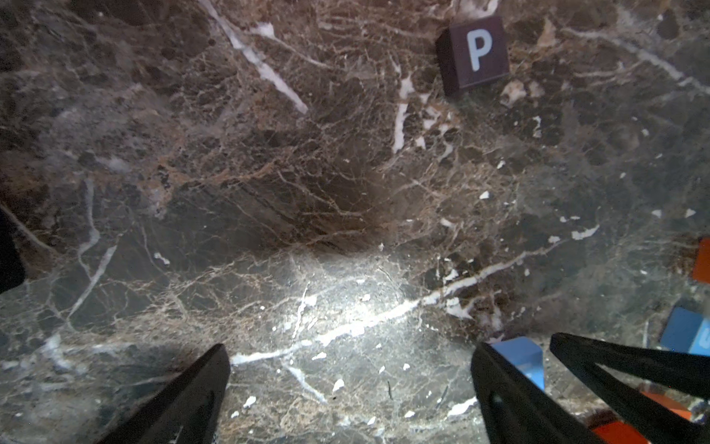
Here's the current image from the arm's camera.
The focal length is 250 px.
Of the spot at (238,111) and the spot at (536,242), nearest the camera position is the spot at (238,111).
The range from the camera to the spot at (290,149) is 13.6 cm.
The real-world distance between the spot at (320,102) and the spot at (536,242) is approximately 16.0 cm.
In this image, the depth of the spot at (298,134) is roughly 13.5 cm.
In this image, the depth of the spot at (581,277) is roughly 17.3 cm.
The depth of the spot at (103,367) is 13.6 cm.
